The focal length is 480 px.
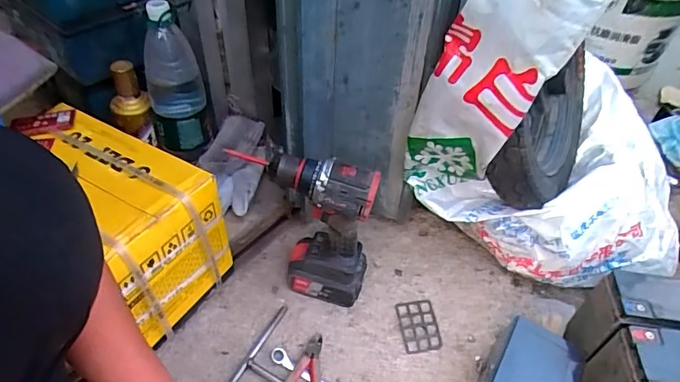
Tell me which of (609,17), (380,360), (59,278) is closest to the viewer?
(59,278)

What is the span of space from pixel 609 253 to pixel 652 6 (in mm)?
683

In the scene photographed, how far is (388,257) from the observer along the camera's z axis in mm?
809

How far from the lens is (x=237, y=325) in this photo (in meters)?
0.683

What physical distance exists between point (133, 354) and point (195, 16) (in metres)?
0.582

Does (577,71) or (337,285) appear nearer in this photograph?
(337,285)

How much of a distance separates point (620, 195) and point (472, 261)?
24.3 cm

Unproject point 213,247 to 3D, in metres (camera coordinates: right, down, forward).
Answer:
(-0.175, 0.078, 0.647)

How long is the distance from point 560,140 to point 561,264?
0.724 feet

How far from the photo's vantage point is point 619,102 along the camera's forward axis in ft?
2.916

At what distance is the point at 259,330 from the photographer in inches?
26.98

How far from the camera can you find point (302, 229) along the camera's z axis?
82.2 centimetres

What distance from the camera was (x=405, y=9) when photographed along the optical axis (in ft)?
2.031

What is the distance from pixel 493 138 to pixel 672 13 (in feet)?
2.822

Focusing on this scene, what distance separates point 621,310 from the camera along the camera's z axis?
2.053 ft

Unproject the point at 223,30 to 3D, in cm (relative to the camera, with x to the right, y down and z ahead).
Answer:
(-19.5, -26.6, 80.0)

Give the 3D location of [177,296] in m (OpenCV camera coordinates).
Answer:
(-0.217, 0.141, 0.621)

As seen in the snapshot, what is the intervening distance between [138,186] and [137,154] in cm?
6.6

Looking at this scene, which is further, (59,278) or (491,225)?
(491,225)

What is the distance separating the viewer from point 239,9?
755 mm

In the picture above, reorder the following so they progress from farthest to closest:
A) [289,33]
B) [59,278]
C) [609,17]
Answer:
[609,17] > [289,33] > [59,278]

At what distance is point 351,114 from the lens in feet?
2.432
